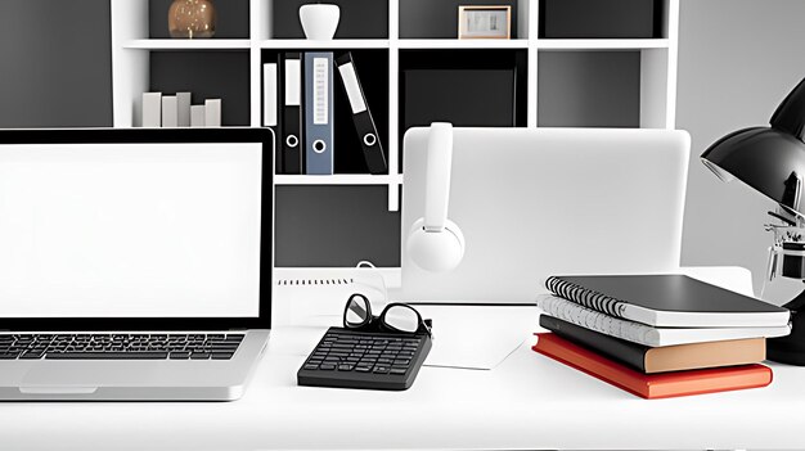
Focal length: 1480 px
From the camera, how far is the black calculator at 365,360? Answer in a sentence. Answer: Looking through the camera, the black calculator at 365,360 is about 1.45 m away.
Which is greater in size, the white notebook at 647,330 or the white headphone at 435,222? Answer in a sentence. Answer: Measured along its longest side, the larger of the white notebook at 647,330 and the white headphone at 435,222 is the white notebook.
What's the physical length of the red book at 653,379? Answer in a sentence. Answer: The real-world length of the red book at 653,379 comes to approximately 0.23 m.
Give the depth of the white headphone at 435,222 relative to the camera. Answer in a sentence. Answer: The range from the camera to the white headphone at 435,222 is 1.62 m.
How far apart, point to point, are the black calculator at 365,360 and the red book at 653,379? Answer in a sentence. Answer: The black calculator at 365,360 and the red book at 653,379 are 0.28 m apart.
